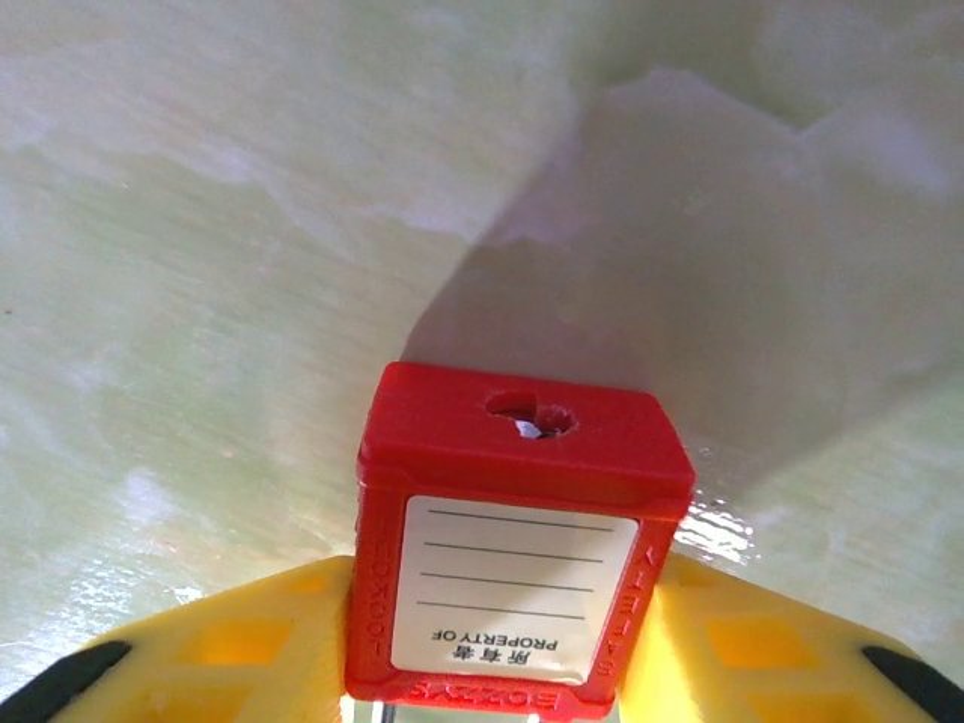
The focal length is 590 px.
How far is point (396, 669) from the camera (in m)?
0.071
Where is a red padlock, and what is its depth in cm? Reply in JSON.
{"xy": [520, 529], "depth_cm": 6.4}
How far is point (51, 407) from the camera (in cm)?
8.2
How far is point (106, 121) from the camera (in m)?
0.066
